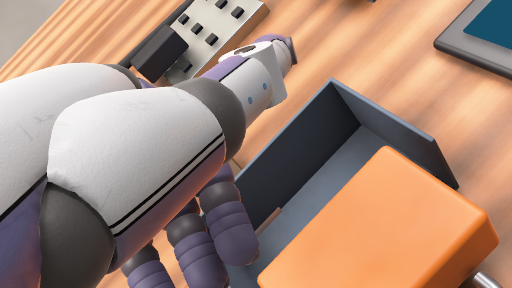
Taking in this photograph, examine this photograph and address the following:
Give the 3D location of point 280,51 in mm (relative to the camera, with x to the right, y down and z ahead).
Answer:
(9, -32, 161)

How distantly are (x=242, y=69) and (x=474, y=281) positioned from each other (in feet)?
0.529

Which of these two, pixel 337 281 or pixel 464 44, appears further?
pixel 464 44

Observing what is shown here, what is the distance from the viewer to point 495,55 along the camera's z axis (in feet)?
1.001

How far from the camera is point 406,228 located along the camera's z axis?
0.221 m

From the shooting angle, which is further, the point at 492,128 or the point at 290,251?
the point at 492,128

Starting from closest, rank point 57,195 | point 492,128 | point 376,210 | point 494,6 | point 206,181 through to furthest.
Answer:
point 57,195, point 206,181, point 376,210, point 492,128, point 494,6

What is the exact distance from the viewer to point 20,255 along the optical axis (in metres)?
0.066

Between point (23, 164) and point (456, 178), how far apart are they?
10.54 inches

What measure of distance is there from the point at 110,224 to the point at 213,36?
1.408 feet

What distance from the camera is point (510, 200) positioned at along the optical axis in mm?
263

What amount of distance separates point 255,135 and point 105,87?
11.69 inches

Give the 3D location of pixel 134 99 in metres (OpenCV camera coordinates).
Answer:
(-0.026, -0.009, 0.099)

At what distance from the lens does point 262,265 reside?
1.075 ft

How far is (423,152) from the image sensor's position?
272mm

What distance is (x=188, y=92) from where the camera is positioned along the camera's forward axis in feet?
0.370

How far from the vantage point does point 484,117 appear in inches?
11.71

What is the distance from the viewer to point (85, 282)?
7.9 centimetres

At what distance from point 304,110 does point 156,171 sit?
225 millimetres

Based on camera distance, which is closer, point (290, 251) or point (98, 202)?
point (98, 202)

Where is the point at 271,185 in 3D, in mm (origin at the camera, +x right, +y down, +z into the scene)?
(11, 29, 327)

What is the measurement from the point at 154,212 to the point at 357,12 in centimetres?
36.9

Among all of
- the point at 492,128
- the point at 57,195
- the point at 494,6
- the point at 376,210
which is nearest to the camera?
the point at 57,195
